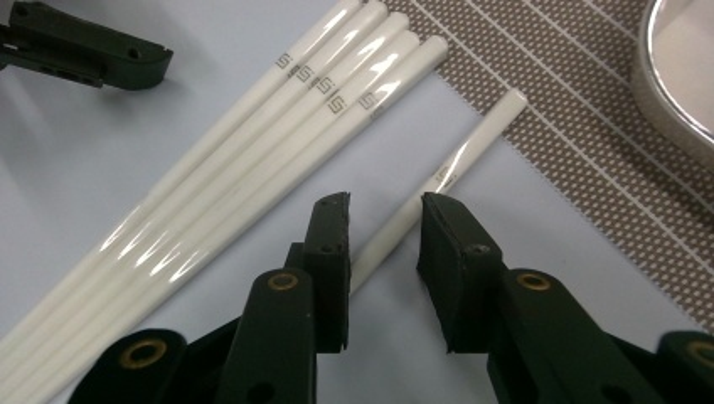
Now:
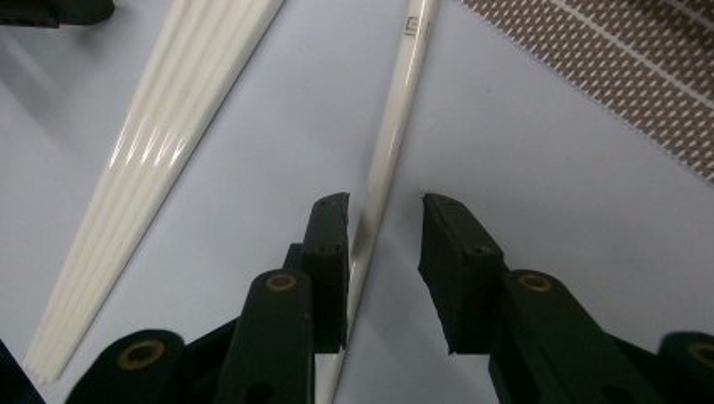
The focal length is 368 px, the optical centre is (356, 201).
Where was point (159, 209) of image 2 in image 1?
[150, 311]
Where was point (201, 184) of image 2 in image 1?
[219, 292]
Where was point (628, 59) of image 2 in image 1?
[697, 265]
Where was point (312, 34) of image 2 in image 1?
[391, 166]
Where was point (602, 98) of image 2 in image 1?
[674, 295]
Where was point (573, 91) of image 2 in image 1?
[647, 282]
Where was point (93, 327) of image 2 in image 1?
out of view
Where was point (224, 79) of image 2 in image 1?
[285, 188]
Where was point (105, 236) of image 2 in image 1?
[60, 334]
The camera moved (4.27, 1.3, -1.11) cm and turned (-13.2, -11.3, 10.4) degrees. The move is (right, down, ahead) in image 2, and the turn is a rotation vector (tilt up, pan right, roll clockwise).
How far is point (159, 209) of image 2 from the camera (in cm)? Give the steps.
In image 1: (150, 311)
Lens distortion: small
Without the rotation = (150, 311) rotated by (13.2, 11.3, -10.4) degrees = (256, 243)
Shift in x = 256 − 159 = 97 px
Pixels from centre = 256 − 356 = -100 px
Depth = (focal length × move right − pixels from centre × move ahead) / shift = (368 × 4.27 − (-100) × (-1.11)) / 97 = (1571.36 − 111) / 97 = 1460.36 / 97 = 15.1 cm
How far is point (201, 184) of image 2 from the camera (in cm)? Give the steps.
In image 1: (219, 292)
Lens distortion: small
Without the rotation = (219, 292) rotated by (13.2, 11.3, -10.4) degrees = (310, 218)
Shift in x = 310 − 201 = 109 px
Pixels from centre = 310 − 356 = -46 px
Depth = (focal length × move right − pixels from centre × move ahead) / shift = (368 × 4.27 − (-46) × (-1.11)) / 109 = (1571.36 − 51.06) / 109 = 1520.3 / 109 = 13.9 cm
